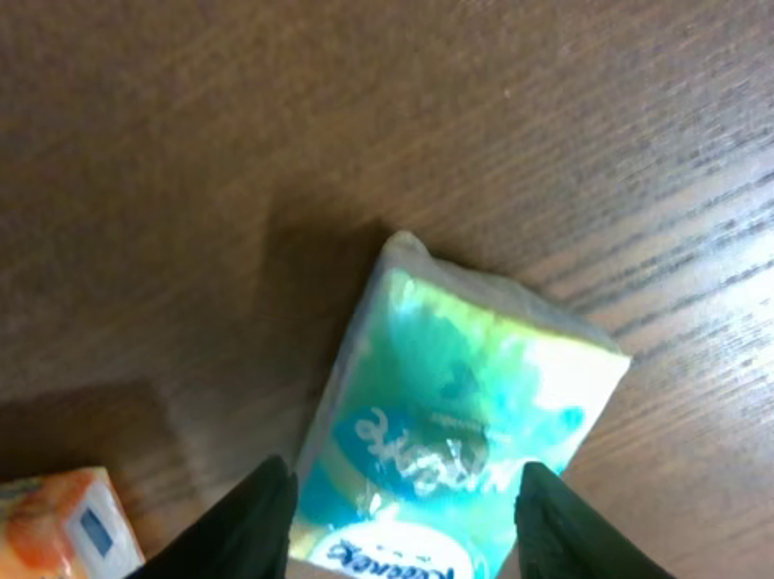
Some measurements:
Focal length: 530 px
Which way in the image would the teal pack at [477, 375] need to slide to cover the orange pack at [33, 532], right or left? left
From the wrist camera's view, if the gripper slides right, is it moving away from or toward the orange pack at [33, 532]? away from
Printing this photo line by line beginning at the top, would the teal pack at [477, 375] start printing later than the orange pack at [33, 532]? no
